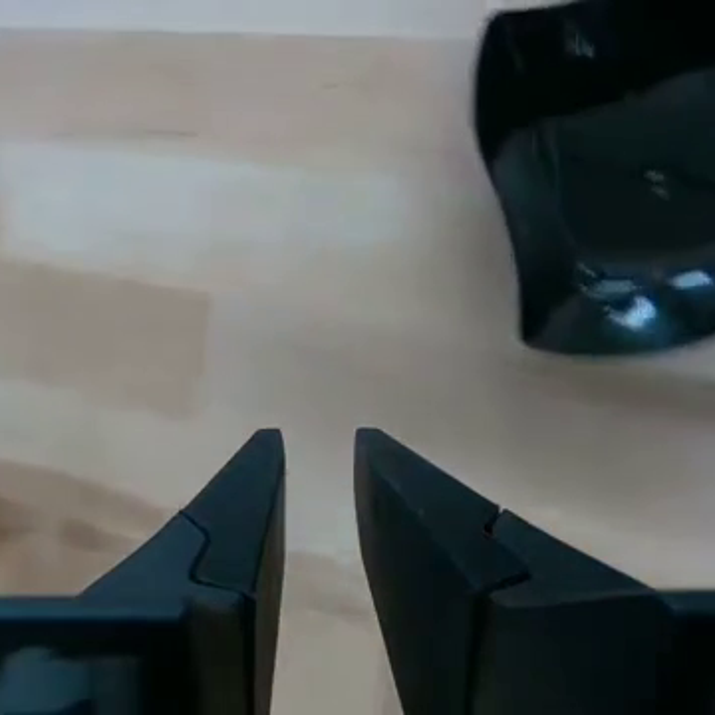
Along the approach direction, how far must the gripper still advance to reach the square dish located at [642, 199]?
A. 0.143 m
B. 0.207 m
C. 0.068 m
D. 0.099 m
C

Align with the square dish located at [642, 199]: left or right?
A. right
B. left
A

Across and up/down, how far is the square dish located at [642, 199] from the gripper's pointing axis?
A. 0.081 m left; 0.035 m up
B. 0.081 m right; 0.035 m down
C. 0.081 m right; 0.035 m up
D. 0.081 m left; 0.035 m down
C

